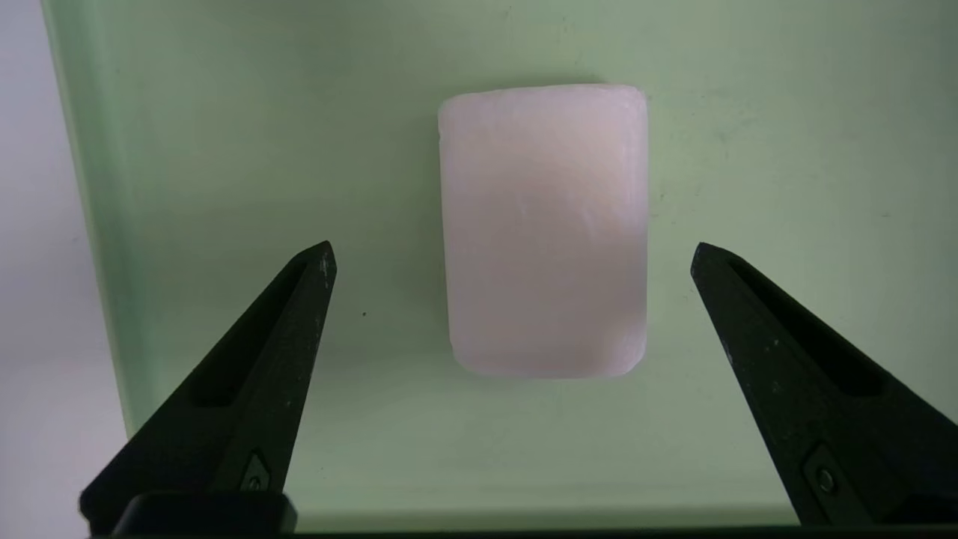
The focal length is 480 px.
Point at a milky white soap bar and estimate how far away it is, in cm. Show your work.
Position in the image: (544, 225)
Opposite edges: (542, 86), (545, 378)
Apparent size = √((545 − 542)² + (378 − 86)²) = 292 px
Actual size ≈ 8.5 cm
Distance = focal length × actual size / apparent size = 480 × 8.5 / 292 = 14.0 cm
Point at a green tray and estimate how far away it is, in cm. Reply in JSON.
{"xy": [186, 150], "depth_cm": 17.0}
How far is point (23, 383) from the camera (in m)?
0.191
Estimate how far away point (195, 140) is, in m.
0.169
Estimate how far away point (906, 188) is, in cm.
15.6
